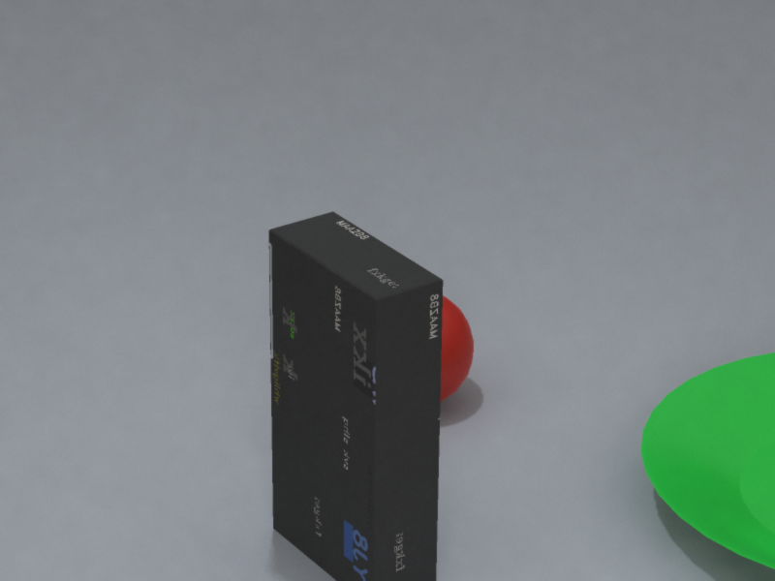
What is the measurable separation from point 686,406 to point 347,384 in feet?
0.836

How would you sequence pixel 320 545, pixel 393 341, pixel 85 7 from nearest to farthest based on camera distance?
pixel 393 341, pixel 320 545, pixel 85 7

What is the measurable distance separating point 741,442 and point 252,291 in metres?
0.334

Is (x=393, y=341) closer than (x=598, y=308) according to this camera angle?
Yes

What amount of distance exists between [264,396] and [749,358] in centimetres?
27.3

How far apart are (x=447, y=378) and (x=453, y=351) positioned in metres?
0.015

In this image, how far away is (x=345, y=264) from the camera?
1.083m

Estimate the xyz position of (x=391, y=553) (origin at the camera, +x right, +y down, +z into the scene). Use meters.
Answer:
(0.002, 0.126, 1.120)

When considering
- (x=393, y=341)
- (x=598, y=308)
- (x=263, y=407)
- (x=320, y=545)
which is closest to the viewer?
(x=393, y=341)

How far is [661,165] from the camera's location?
1616mm

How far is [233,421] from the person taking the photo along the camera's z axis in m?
1.292

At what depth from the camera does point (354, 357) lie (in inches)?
42.58

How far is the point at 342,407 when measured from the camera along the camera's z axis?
1.102 meters

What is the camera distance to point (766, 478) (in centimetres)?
123.5

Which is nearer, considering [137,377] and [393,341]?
[393,341]

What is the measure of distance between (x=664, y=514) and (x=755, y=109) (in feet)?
1.870

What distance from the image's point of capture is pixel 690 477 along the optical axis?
1.216m

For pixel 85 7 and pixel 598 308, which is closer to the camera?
pixel 598 308

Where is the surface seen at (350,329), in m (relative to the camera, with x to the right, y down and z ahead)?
(-0.017, 0.018, 1.078)

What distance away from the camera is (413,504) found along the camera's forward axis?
1.116 metres

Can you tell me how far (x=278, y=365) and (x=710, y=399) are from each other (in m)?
0.270

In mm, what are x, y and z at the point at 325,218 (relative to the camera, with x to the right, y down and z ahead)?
(-30, -35, 1129)

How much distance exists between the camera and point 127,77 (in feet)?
5.749
